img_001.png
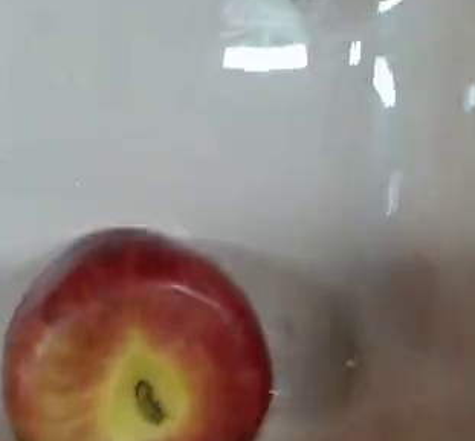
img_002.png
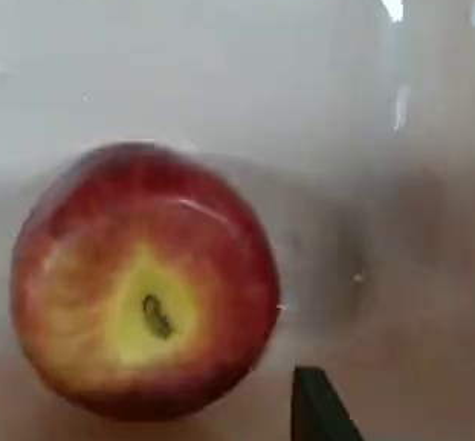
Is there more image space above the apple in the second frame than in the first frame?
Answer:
no
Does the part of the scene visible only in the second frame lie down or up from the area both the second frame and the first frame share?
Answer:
down
